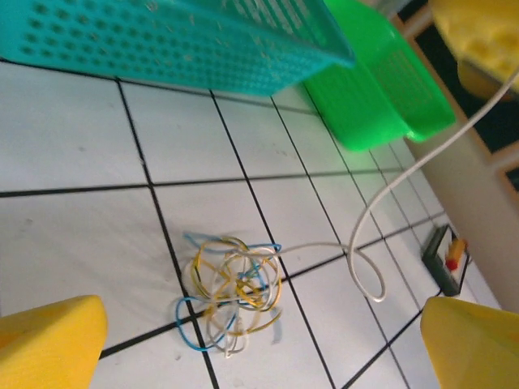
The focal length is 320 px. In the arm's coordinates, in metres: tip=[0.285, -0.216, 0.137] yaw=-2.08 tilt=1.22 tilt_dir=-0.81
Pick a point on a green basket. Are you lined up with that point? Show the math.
Green basket: at (379, 101)
Going straight down, the gripper lands at: (116, 369)
Offset right in the image ≈ 0.201 m
Offset up in the image ≈ 0.298 m
Image right, in the arm's axes = (cos(yaw), sin(yaw)) = (cos(-2.08), sin(-2.08)) = (-0.487, -0.873)
Image up, in the arm's axes = (-sin(yaw), cos(yaw)) = (0.873, -0.487)
Move = offset right × image right + offset up × image up = 0.201 × (-0.487, -0.873) + 0.298 × (0.873, -0.487) = (0.162, -0.321) m
New position = tip + move = (0.285, -0.216) + (0.162, -0.321) = (0.447, -0.537) m
Length of the move = √(0.162² + (-0.321)²) = 0.360 m
Lined up (within 0.02 m)? 0.360 ≥ 0.02, so no
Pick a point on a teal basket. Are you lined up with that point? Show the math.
Teal basket: at (247, 46)
Going straight down, the gripper lands at: (116, 369)
Offset right in the image ≈ 0.016 m
Offset up in the image ≈ 0.234 m
Image right, in the arm's axes = (cos(yaw), sin(yaw)) = (cos(-2.08), sin(-2.08)) = (-0.487, -0.873)
Image up, in the arm's axes = (-sin(yaw), cos(yaw)) = (0.873, -0.487)
Move = offset right × image right + offset up × image up = 0.016 × (-0.487, -0.873) + 0.234 × (0.873, -0.487) = (0.196, -0.128) m
New position = tip + move = (0.285, -0.216) + (0.196, -0.128) = (0.481, -0.344) m
Length of the move = √(0.196² + (-0.128)²) = 0.234 m
Lined up (within 0.02 m)? 0.234 ≥ 0.02, so no
